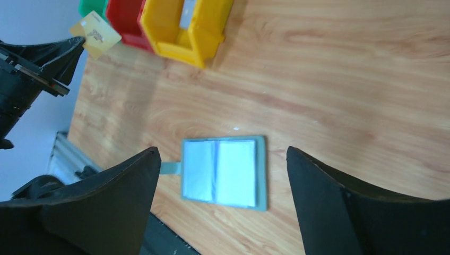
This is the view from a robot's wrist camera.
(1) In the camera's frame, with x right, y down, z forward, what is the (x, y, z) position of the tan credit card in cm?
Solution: (-19.7, -14.6, 36.0)
